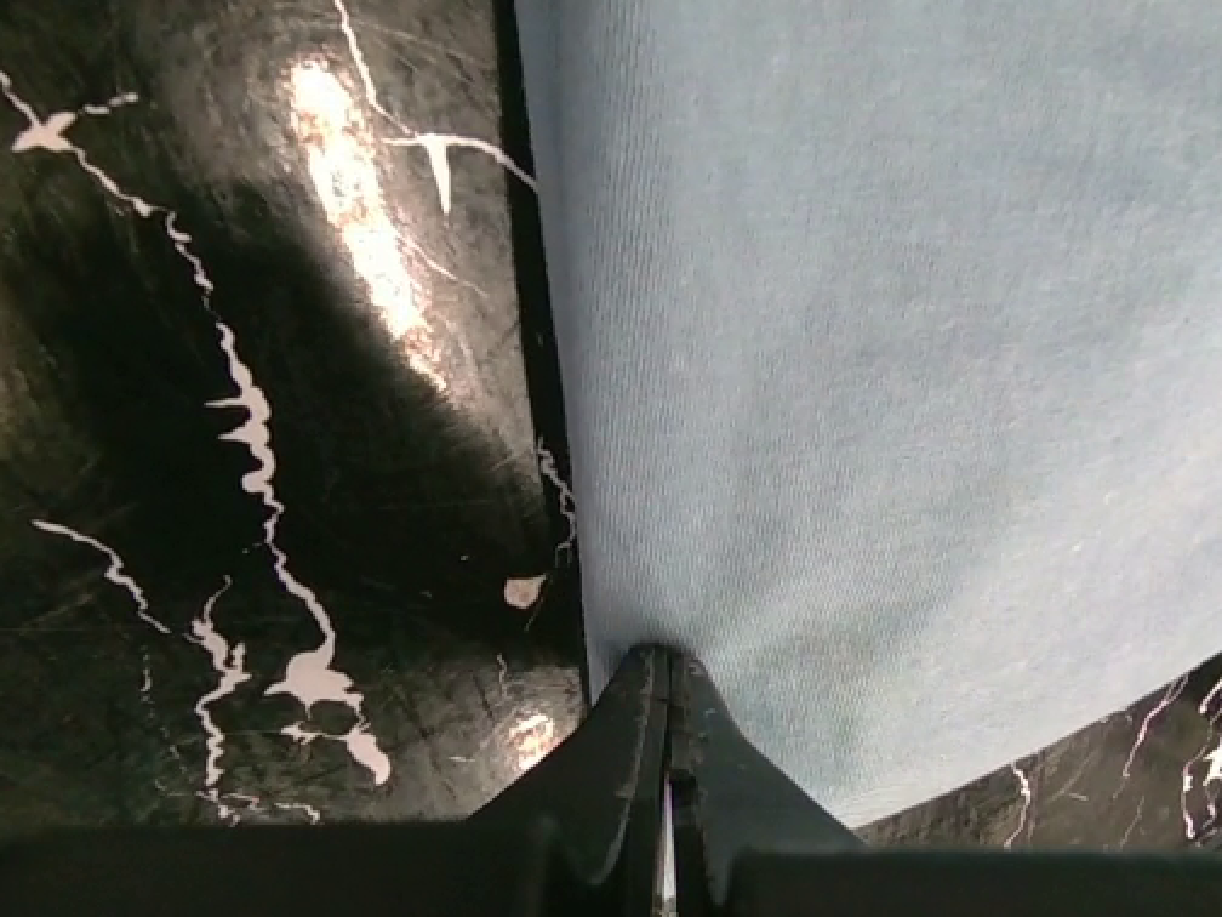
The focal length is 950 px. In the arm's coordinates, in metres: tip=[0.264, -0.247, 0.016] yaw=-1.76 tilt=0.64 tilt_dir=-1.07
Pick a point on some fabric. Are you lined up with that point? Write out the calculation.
Fabric: pixel (1004, 309)
Spot straight below the gripper: (646, 659)
Offset right in the image ≈ 0.050 m
Offset up in the image ≈ 0.055 m
Image right, in the arm's axes = (cos(yaw), sin(yaw)) = (cos(-1.76), sin(-1.76)) = (-0.188, -0.982)
Image up, in the arm's axes = (-sin(yaw), cos(yaw)) = (0.982, -0.188)
Move = offset right · image right + offset up · image up = 0.050 · (-0.188, -0.982) + 0.055 · (0.982, -0.188) = (0.045, -0.059) m
Target = tip + move = (0.264, -0.247) + (0.045, -0.059) = (0.309, -0.306) m
Length of the move = √(0.045² + (-0.059)²) = 0.074 m
Lined up (within 0.02 m)? 0.074 ≥ 0.02, so no
